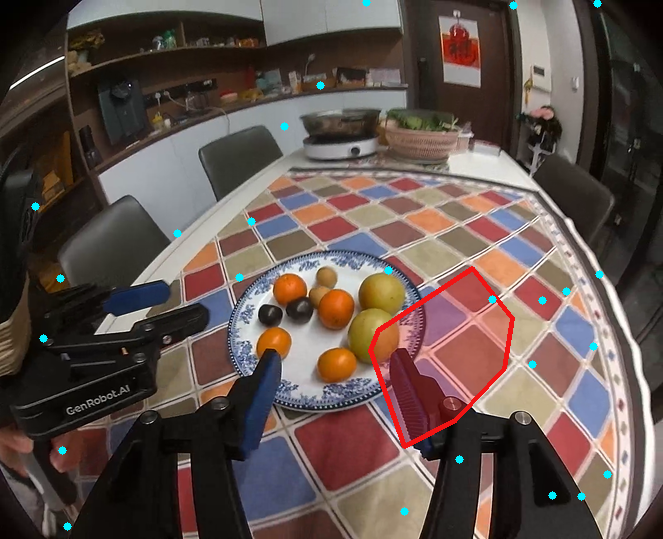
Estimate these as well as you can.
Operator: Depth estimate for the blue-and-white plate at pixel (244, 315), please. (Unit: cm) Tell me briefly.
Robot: I'd say 28.7 cm.
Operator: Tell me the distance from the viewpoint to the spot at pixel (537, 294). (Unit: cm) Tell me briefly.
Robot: Maybe 26.9 cm.
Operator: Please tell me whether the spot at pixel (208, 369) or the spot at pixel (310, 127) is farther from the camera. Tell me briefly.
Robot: the spot at pixel (310, 127)
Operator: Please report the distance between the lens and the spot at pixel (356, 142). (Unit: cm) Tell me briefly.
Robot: The depth is 65.6 cm.
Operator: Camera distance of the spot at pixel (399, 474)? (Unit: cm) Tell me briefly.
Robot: Around 15.8 cm.
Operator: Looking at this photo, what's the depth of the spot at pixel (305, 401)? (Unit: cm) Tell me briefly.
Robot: 20.3 cm, roughly.
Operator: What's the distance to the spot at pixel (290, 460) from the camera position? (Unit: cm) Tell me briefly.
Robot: 17.5 cm from the camera.
